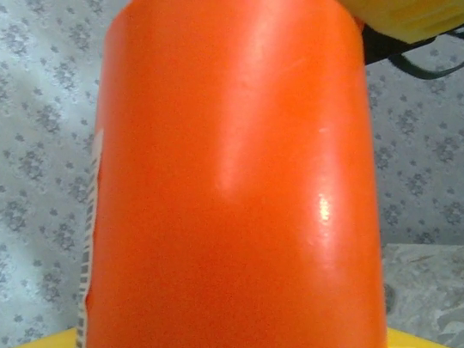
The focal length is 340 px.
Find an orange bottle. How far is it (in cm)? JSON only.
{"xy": [235, 291], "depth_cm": 4.5}
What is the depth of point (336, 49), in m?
0.05
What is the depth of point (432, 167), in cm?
64.9
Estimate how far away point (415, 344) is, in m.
0.07
